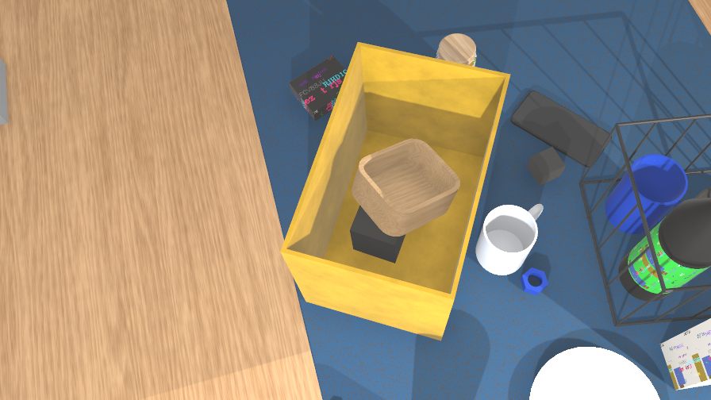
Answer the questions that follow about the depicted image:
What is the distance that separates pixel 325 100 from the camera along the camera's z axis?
101.5 cm

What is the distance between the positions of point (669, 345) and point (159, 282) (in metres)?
1.288

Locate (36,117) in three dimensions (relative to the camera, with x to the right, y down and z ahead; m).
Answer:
(-0.984, -0.254, 1.947)

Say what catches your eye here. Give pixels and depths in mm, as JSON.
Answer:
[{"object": "box", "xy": [319, 87], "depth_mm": 1026}, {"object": "nut", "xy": [536, 275], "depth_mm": 897}, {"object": "tray", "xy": [405, 186], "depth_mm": 864}, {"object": "phone", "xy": [560, 128], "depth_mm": 992}]

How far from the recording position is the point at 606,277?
0.900 meters

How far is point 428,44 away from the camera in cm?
108.2

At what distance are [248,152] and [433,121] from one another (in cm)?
101.4

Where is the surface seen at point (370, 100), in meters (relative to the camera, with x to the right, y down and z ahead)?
(0.023, -0.147, 0.933)

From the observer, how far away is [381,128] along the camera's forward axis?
999 mm

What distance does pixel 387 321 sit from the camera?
0.871 m

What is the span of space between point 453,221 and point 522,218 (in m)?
0.112

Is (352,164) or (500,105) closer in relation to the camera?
(500,105)

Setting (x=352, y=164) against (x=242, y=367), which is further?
(x=242, y=367)

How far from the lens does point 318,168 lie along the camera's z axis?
2.514 ft

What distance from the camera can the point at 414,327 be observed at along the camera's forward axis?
0.852 meters

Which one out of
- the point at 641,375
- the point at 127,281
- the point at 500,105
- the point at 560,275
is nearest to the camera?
the point at 500,105

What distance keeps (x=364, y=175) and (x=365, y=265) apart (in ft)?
0.590

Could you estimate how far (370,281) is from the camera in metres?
0.709
